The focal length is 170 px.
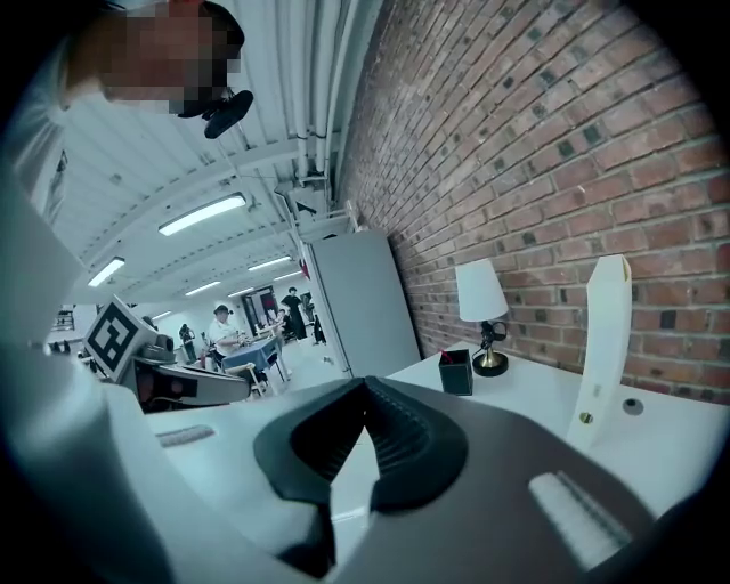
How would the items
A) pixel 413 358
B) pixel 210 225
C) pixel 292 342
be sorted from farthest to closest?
1. pixel 292 342
2. pixel 210 225
3. pixel 413 358

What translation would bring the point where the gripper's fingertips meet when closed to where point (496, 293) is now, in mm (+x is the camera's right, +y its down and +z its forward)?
(404, -42, 344)

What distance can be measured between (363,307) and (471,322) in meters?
0.621

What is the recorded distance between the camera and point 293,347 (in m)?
4.130

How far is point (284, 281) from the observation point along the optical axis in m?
3.570

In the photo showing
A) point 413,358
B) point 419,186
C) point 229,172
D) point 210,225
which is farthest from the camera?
point 210,225

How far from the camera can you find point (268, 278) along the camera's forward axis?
3558 mm

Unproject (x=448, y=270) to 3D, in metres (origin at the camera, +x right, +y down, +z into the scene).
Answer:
(0.398, -0.093, 0.777)

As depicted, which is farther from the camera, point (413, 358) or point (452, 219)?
point (413, 358)

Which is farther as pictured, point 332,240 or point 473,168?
point 332,240

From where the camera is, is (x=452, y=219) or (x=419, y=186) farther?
(x=419, y=186)

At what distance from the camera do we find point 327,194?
224.4 cm

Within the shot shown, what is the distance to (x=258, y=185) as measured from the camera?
6.510ft

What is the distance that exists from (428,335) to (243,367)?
6.922 feet

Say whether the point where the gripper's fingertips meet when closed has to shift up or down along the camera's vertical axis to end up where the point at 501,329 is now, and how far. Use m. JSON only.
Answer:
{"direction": "down", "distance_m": 0.093}

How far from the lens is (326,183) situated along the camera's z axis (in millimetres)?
1979

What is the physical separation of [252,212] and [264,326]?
251.9 centimetres

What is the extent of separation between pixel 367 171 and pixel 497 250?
116.8 cm

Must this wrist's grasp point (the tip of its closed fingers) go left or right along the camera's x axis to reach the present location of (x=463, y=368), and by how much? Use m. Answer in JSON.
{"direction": "right", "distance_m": 0.289}

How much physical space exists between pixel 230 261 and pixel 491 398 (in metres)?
4.483

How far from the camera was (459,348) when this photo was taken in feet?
2.438

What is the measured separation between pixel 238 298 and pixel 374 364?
3.792 m

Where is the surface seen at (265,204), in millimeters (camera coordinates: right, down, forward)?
(-1700, -1451, 2513)

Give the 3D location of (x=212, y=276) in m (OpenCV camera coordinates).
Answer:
(-3.525, -0.314, 3.214)

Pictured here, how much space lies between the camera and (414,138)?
64.9 cm

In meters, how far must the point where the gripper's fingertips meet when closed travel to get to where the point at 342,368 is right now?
1.043

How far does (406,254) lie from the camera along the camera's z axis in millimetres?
1104
